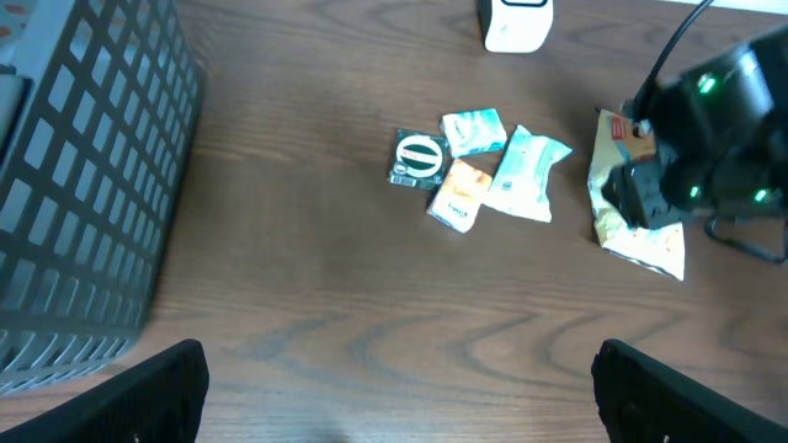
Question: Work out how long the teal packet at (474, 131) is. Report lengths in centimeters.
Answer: approximately 7 centimeters

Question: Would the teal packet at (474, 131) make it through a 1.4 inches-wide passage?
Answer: no

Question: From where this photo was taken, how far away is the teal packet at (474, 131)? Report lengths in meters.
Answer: approximately 0.50 meters

